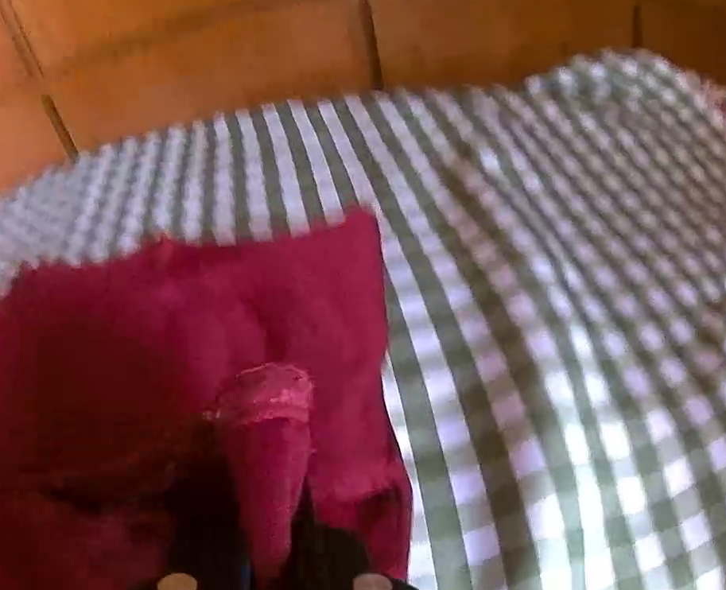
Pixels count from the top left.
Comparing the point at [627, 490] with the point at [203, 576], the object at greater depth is the point at [627, 490].
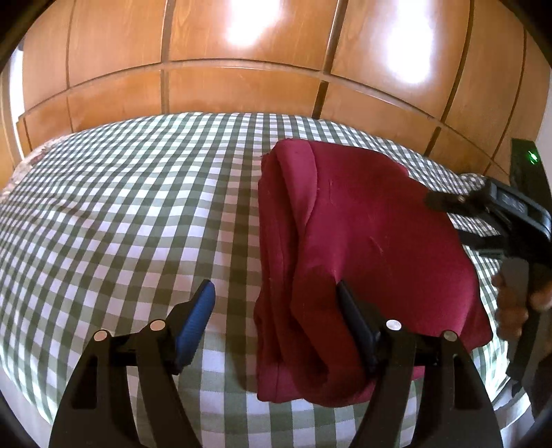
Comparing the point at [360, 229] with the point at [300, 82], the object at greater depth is the point at [300, 82].
